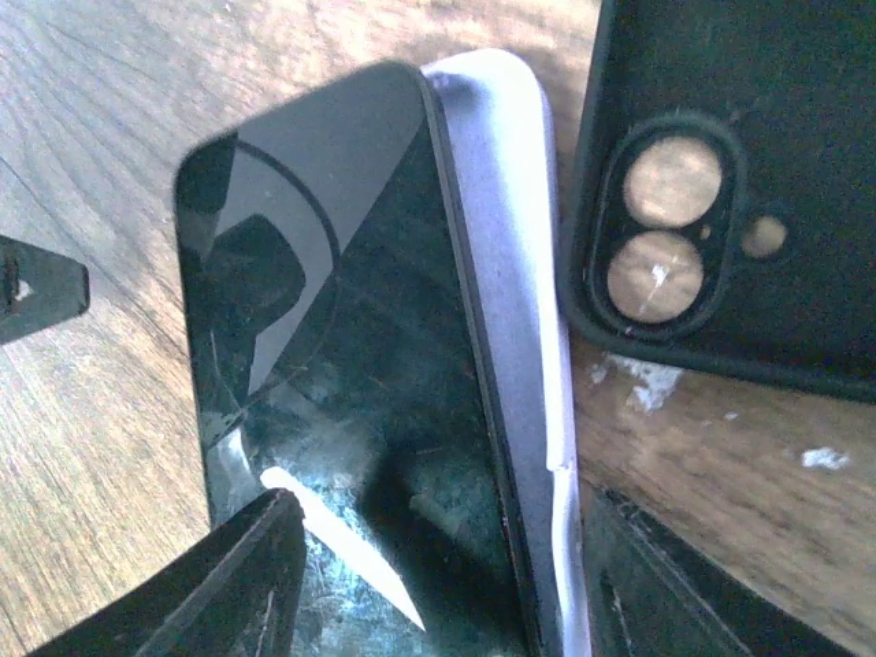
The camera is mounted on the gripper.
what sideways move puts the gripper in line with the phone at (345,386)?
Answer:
left by 0.8 in
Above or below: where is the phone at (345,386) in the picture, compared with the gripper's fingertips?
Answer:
above
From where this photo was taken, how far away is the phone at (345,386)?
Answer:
4.2 in
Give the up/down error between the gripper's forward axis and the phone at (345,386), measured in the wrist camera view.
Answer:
up by 0.6 in
